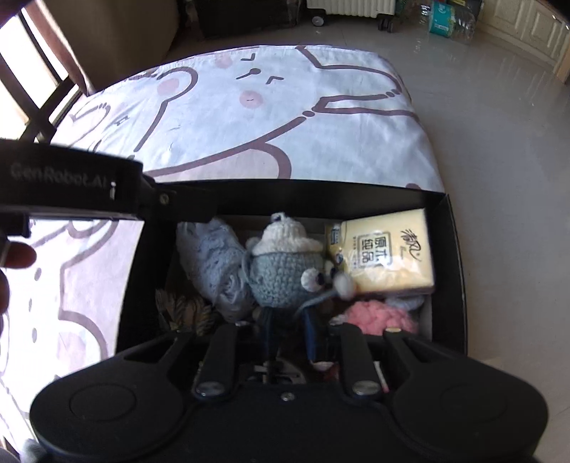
Can you estimate how far the light blue knitted cloth at (214, 264) is from the open black box at (321, 192) in cm? Reply in plain English. -> Roughly 8.3 centimetres.
Quick check: how far is the yellow tissue pack at (388, 256) from the cartoon-bear sheet at (285, 125) in cm? Reply in plain English. -> About 19.6 centimetres apart.
How much is the distance from the grey-blue crochet doll at (285, 278) to the point at (157, 121) in cm? Reply in plain English. -> About 31.3 centimetres apart.
Where along the depth axis is the open black box at (321, 192), counting from the camera in cm? Reply in plain English. -> Roughly 16.7 centimetres from the viewpoint.
Tell me how far it is between the point at (373, 441) and the point at (475, 409). Use cm. Reply in plain English. -> Straight line: 2.6 centimetres.
Is the distance from the camera to the grey-blue crochet doll at (285, 278) smaller than the distance from the camera to the cartoon-bear sheet at (285, 125)? -> yes
